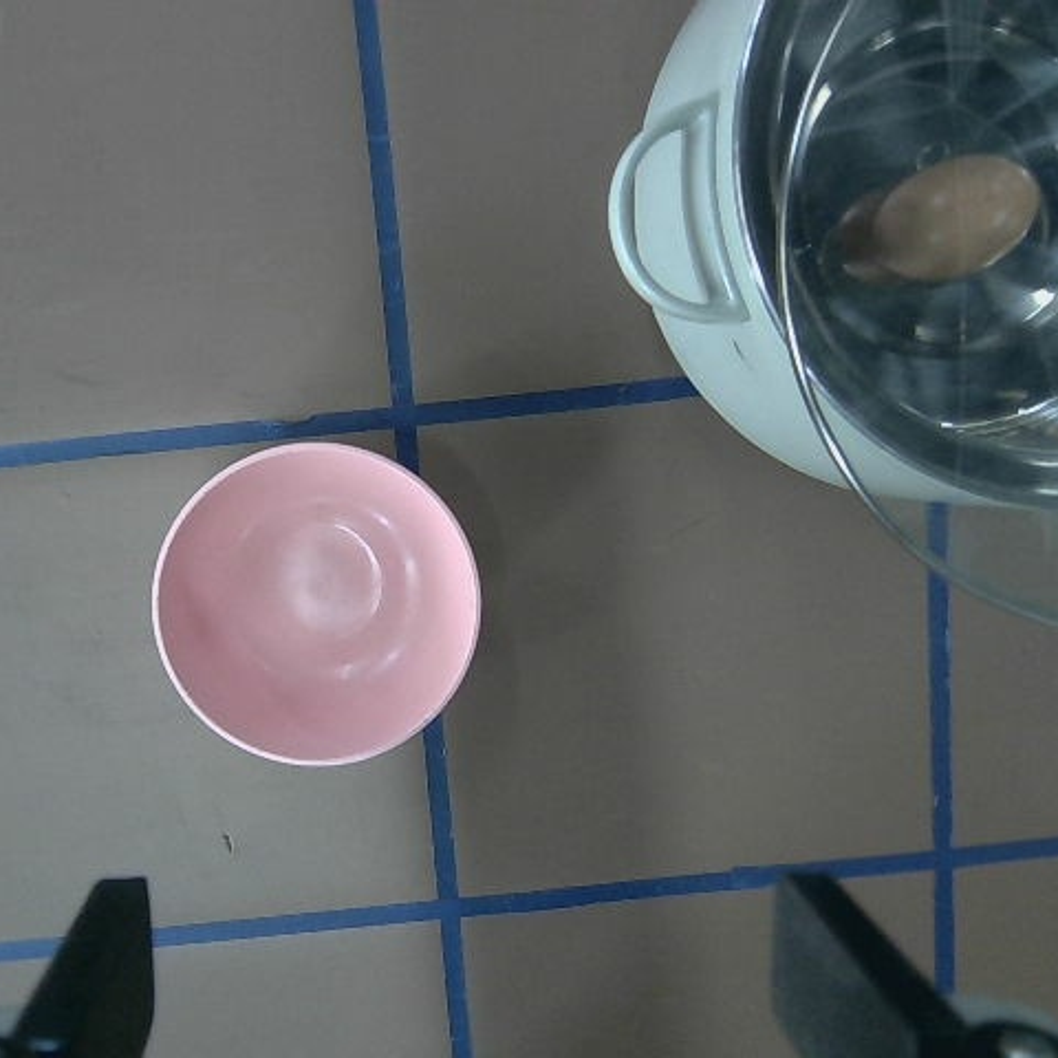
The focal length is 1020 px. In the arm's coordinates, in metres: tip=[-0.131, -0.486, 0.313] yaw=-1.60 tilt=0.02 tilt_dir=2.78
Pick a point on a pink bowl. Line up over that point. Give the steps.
Pink bowl: pixel (314, 574)
Going straight down, the gripper lands at: (408, 581)
Gap right in the picture ≈ -0.042 m
Gap up in the picture ≈ 0.003 m
Picture right, in the arm's axes = (cos(yaw), sin(yaw)) = (cos(-1.60), sin(-1.60)) = (-0.029, -1.000)
Picture up, in the arm's axes = (-sin(yaw), cos(yaw)) = (1.000, -0.029)
Move = gap right × picture right + gap up × picture up = -0.042 × (-0.029, -1.000) + 0.003 × (1.000, -0.029) = (0.004, 0.042) m
Goal = tip + move = (-0.131, -0.486) + (0.004, 0.042) = (-0.127, -0.444) m
Distance to move = √(0.004² + 0.042²) = 0.042 m
Lined up before the move (within 0.02 m)? 0.042 ≥ 0.02, so no
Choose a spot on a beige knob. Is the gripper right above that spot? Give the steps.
Beige knob: pixel (959, 214)
Going straight down, the gripper lands at: (408, 581)
Gap right in the picture ≈ 0.204 m
Gap up in the picture ≈ 0.145 m
Picture right, in the arm's axes = (cos(yaw), sin(yaw)) = (cos(-1.60), sin(-1.60)) = (-0.029, -1.000)
Picture up, in the arm's axes = (-sin(yaw), cos(yaw)) = (1.000, -0.029)
Move = gap right × picture right + gap up × picture up = 0.204 × (-0.029, -1.000) + 0.145 × (1.000, -0.029) = (0.139, -0.208) m
Goal = tip + move = (-0.131, -0.486) + (0.139, -0.208) = (0.008, -0.694) m
Distance to move = √(0.139² + (-0.208)²) = 0.250 m
Lined up (within 0.02 m)? 0.250 ≥ 0.02, so no
